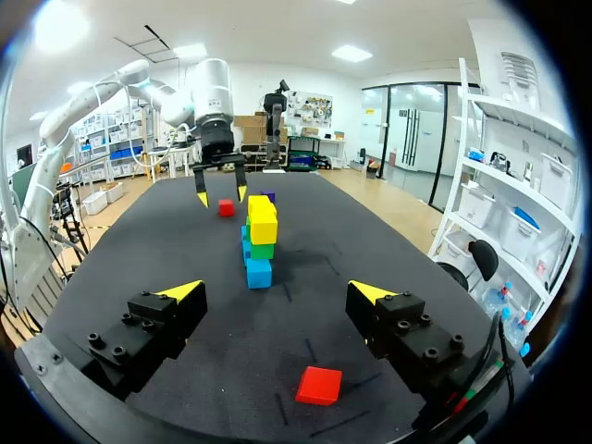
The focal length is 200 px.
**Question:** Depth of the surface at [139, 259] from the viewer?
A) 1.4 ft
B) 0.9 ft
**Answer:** B) 0.9 ft

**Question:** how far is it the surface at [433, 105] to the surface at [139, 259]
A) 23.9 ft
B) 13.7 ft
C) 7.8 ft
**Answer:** B) 13.7 ft

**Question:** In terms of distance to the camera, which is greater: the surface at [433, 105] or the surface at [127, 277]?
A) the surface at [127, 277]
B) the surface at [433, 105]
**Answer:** B) the surface at [433, 105]

